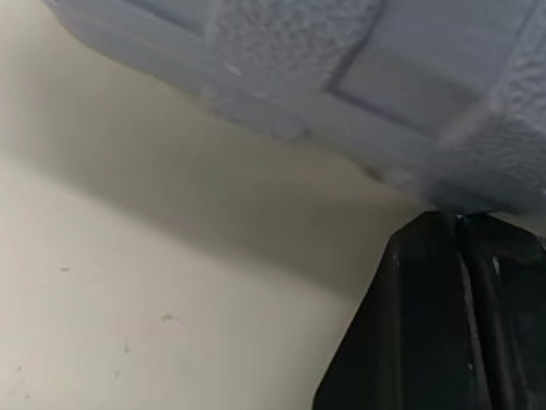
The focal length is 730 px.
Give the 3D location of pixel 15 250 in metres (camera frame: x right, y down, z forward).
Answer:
(-0.030, 0.005, 0.091)

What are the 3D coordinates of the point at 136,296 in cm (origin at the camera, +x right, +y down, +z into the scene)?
(-1.6, 1.1, 9.1)

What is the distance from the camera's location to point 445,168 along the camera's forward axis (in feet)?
0.23

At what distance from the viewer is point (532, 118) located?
0.187ft

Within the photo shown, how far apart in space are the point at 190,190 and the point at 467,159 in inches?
1.56

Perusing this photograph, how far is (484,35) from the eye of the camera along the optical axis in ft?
0.18

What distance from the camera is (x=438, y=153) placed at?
0.217ft

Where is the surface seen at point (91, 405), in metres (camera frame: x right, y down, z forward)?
(-0.021, 0.023, 0.090)

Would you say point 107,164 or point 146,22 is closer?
point 146,22

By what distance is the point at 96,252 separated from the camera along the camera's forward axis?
91 millimetres

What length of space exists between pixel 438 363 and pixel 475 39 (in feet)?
0.09

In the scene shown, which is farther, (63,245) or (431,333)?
(63,245)

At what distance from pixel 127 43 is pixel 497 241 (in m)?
0.04

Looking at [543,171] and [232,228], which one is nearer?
[543,171]

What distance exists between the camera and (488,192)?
7.1 cm

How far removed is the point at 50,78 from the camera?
3.66 inches

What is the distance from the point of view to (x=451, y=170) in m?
0.07

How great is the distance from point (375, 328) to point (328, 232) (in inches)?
1.01

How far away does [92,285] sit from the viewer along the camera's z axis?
9.1cm

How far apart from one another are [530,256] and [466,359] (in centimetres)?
1.7
